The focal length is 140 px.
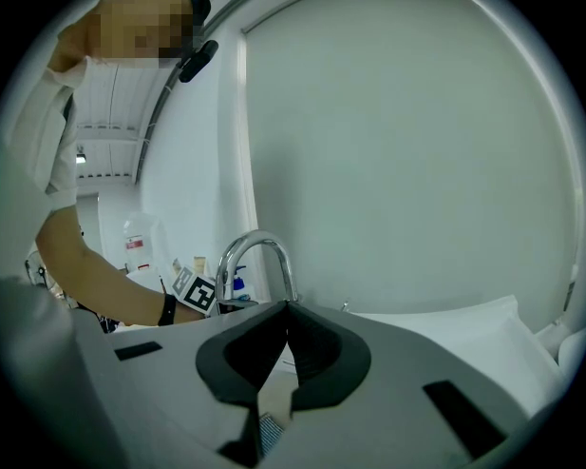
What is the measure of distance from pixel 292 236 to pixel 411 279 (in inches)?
15.23

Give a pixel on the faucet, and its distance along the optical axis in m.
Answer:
[258, 237], 0.208 m

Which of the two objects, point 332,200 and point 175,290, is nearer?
point 175,290

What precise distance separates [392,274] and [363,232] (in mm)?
144

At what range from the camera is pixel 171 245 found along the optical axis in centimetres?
78.3

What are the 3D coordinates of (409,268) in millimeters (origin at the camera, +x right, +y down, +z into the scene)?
(312, 92, 319)

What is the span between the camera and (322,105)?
369 millimetres

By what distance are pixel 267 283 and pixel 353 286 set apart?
338 mm

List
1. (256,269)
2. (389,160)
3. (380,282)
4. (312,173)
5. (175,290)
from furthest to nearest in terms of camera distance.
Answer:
(256,269)
(312,173)
(380,282)
(389,160)
(175,290)

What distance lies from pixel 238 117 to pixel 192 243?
604 millimetres

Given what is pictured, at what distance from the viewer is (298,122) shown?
1.378 ft

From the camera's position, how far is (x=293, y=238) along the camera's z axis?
492 millimetres

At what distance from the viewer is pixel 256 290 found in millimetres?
522

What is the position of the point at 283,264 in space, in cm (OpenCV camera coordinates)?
(-1.7, 5.6, 26.0)

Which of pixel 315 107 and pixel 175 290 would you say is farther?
pixel 315 107

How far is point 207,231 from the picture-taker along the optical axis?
505mm

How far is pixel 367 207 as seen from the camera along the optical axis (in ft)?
1.188

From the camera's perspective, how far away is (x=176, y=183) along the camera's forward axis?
2.118 feet
